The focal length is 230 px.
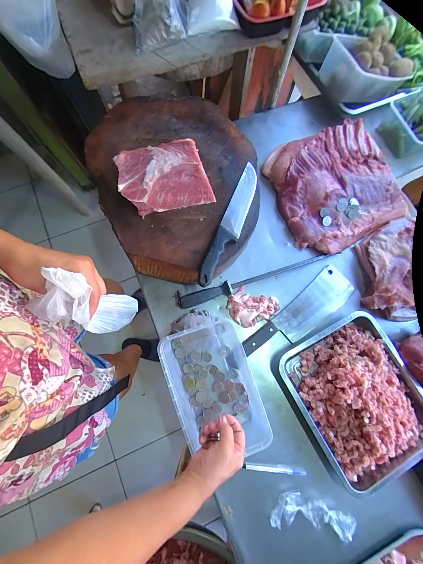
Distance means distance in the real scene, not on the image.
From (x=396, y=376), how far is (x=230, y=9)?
91.5 centimetres

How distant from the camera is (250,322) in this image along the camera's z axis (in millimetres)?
543

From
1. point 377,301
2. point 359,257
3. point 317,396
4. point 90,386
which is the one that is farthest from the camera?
point 359,257

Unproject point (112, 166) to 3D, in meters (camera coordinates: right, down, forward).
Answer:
(-0.220, -0.257, 0.506)

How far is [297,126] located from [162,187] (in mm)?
516

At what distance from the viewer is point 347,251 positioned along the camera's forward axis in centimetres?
61.2

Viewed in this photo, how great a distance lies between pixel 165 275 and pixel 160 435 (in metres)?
0.928

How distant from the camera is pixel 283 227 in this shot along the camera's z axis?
621 millimetres

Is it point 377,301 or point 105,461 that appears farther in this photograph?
point 105,461

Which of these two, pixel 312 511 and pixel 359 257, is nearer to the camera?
pixel 312 511

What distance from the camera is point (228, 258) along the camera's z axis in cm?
49.5

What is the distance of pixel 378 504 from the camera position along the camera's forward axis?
1.543 feet

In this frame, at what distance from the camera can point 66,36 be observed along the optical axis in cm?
55.1

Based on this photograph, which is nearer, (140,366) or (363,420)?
(363,420)

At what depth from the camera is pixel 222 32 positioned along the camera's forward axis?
1.835 ft

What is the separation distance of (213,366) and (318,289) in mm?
324

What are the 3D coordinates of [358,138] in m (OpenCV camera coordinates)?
(0.404, -0.397, 0.625)

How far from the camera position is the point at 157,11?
1.665ft

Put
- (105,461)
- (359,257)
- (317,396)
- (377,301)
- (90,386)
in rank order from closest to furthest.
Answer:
(90,386)
(317,396)
(377,301)
(359,257)
(105,461)

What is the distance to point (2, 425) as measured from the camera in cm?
21.6

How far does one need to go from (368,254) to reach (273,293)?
25.3 centimetres

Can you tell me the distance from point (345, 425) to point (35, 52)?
110.4cm

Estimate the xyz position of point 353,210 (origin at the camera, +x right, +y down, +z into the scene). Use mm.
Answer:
(368, -185, 587)
